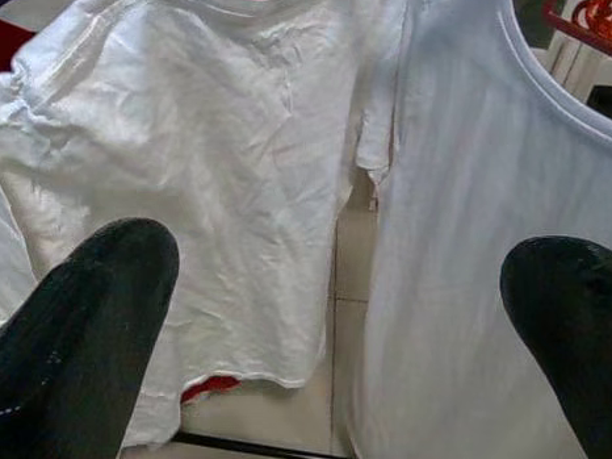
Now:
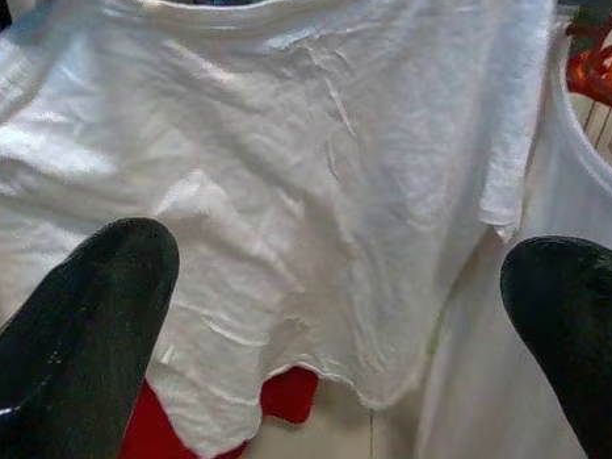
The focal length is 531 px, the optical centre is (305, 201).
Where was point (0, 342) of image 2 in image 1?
on the gripper
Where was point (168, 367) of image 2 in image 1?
hidden
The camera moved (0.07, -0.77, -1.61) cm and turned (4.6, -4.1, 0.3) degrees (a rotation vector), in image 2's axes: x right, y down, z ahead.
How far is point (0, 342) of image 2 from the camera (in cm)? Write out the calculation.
Same point in image 1: it moves with the camera, so can't triangulate
Depth ≈ 6.4 cm
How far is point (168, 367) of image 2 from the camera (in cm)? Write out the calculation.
Same point in image 1: hidden, so can't triangulate
Depth ≈ 52.8 cm
